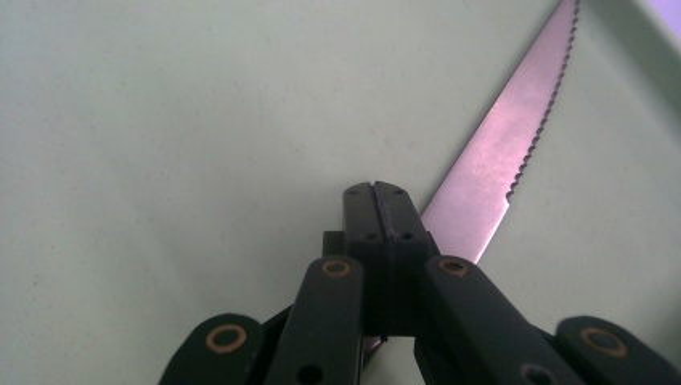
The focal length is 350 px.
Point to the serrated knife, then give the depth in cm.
(505, 153), 10.9cm
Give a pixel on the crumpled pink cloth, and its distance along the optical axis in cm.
Not visible
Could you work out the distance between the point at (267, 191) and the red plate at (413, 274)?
Not in this picture
